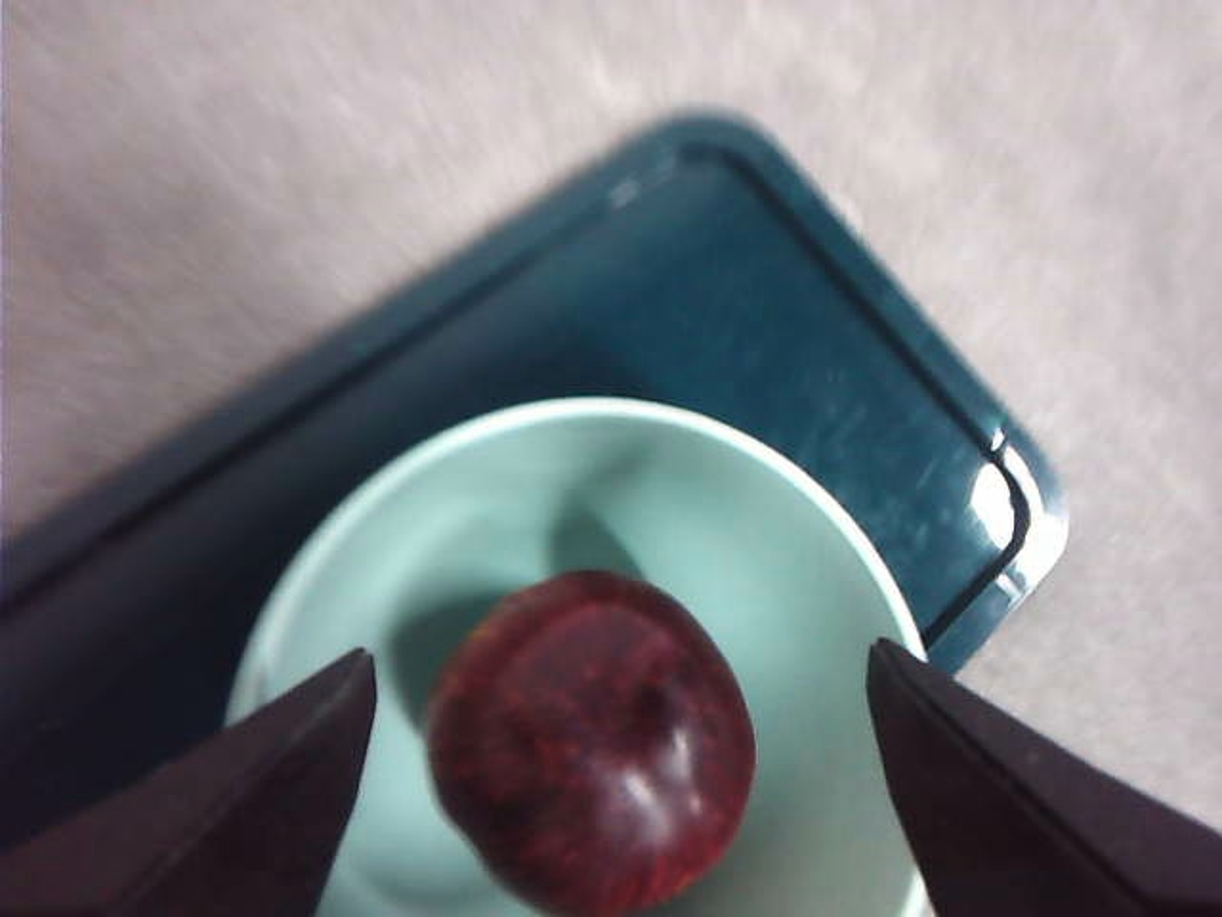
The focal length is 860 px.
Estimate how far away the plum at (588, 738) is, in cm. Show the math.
True span ≈ 6.0 cm
Edge pixels: (492, 612), (695, 880)
Apparent span = √((695 - 492)² + (880 - 612)²) = 336 px
Distance from the camera = focal length × true span / apparent span = 860 × 6.0 / 336 = 15.4 cm
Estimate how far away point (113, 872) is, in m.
0.072
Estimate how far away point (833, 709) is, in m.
0.179
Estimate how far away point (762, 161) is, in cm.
25.7
